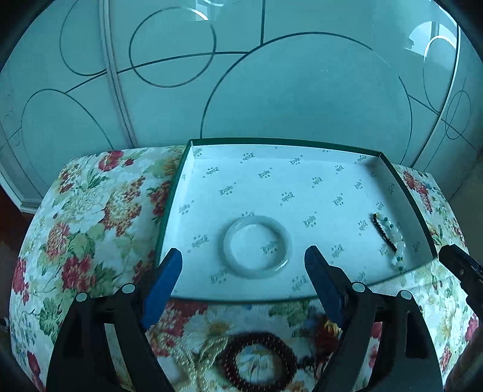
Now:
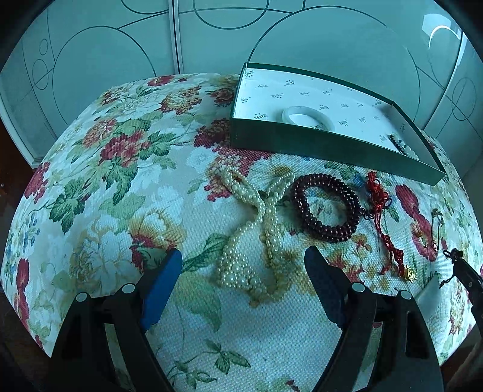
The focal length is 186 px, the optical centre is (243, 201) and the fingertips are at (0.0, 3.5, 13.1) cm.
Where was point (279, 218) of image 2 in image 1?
[213, 375]
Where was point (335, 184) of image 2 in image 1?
[274, 344]
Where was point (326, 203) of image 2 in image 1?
[262, 359]
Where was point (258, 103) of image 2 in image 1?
[201, 212]
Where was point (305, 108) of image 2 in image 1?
[257, 217]
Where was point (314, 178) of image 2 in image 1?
[248, 341]
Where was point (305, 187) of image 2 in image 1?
[239, 349]
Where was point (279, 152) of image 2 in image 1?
[216, 302]
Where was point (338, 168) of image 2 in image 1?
[287, 311]
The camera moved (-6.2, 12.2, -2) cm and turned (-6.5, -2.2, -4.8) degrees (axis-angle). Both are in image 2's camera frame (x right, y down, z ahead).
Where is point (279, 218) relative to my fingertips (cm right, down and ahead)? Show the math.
Match in image 1: (213, 375)
Lens distortion: too large to triangulate
Depth by eye ≈ 14.1 cm
Right of the camera = (x - centre x) × depth / focal length = (279 - 243) × 14.1 / 186 = 2.7 cm
Down from the camera = (y - centre y) × depth / focal length = (218 - 201) × 14.1 / 186 = 1.3 cm
Offset = (right, down, depth) - fingertips = (2.7, 1.3, 14.1) - (0.0, 3.5, 13.1) = (2.7, -2.2, 1.0) cm
Is that point where the fingertips would close? no
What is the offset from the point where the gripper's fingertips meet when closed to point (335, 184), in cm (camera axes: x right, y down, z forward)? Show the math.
Match in image 1: (274, 344)
Lens distortion: too large to triangulate
Depth by eye ≈ 15.1 cm
Right of the camera ≈ 8.2 cm
Down from the camera ≈ -1.5 cm
Offset = (right, down, depth) - fingertips = (8.2, -1.5, 15.1) - (0.0, 3.5, 13.1) = (8.2, -5.0, 2.0) cm
Is that point where the fingertips would close? no
